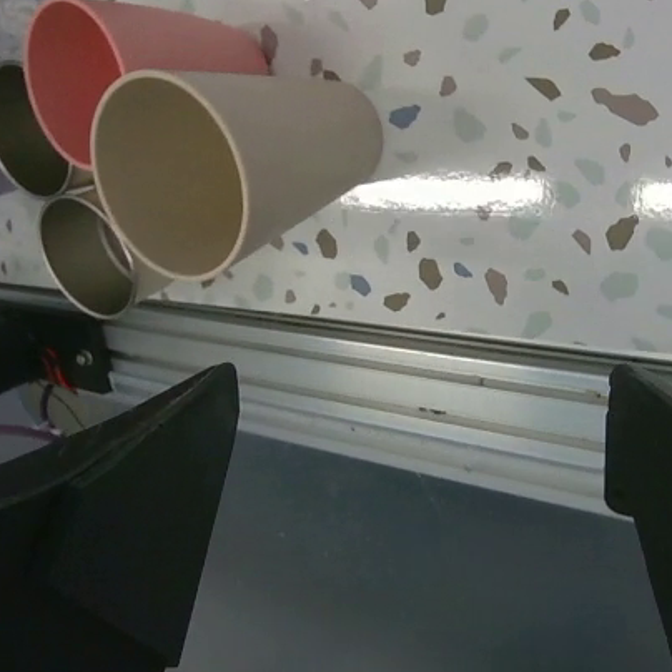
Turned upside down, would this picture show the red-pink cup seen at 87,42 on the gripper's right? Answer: yes
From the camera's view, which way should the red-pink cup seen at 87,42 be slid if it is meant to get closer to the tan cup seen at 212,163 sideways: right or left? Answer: right
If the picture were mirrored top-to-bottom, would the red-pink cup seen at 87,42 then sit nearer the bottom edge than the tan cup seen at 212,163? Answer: yes
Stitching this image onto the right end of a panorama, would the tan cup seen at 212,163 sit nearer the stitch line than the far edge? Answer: yes
